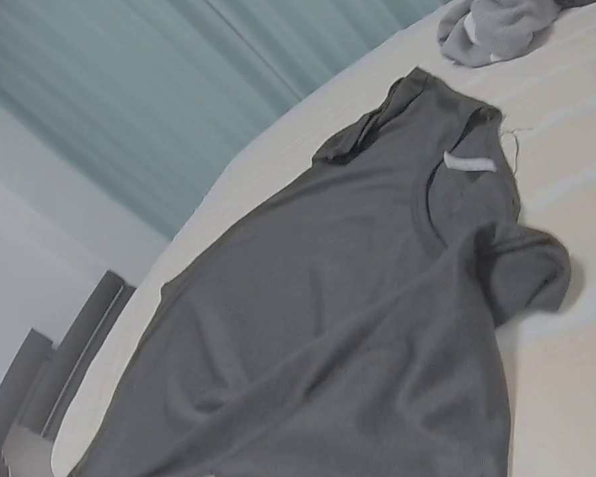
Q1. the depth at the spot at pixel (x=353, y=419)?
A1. 0.135m.

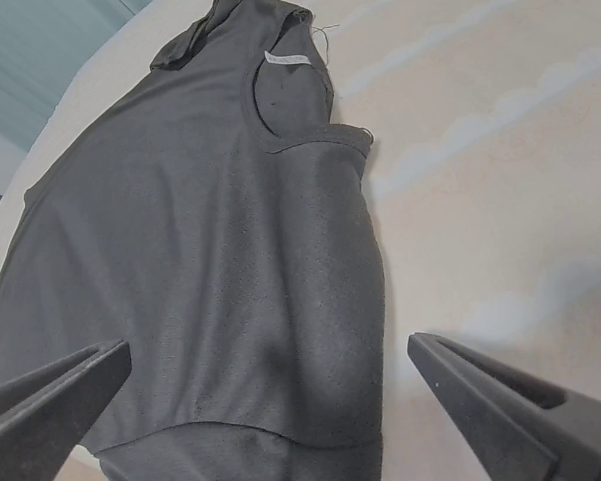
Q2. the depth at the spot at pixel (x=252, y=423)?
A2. 0.120m.

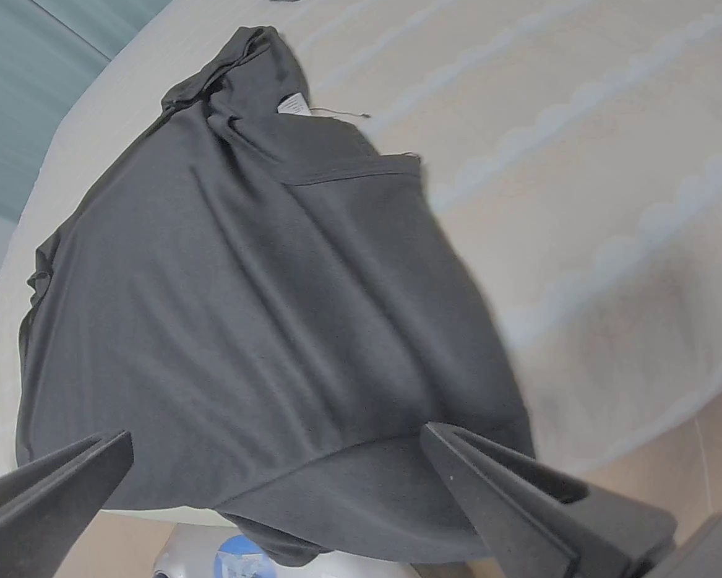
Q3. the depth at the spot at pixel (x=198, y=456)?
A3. 0.169m.

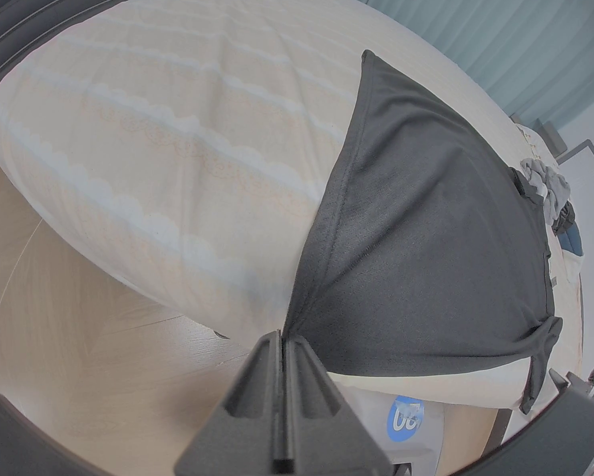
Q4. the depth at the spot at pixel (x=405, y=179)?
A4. 0.162m.

